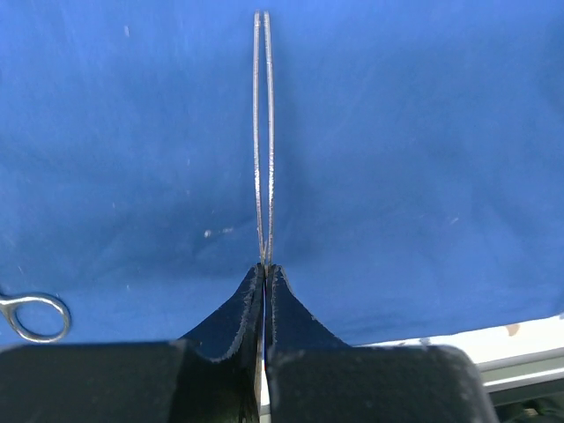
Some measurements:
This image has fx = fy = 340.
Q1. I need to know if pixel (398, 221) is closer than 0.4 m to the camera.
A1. yes

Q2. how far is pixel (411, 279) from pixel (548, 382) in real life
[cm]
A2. Best guess: 17.2 cm.

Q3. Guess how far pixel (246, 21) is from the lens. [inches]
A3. Around 5.1 in.

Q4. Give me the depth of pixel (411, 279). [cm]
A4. Roughly 19.0 cm.

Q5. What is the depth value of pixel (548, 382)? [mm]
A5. 258 mm.

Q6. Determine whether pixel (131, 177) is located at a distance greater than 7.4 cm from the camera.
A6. yes

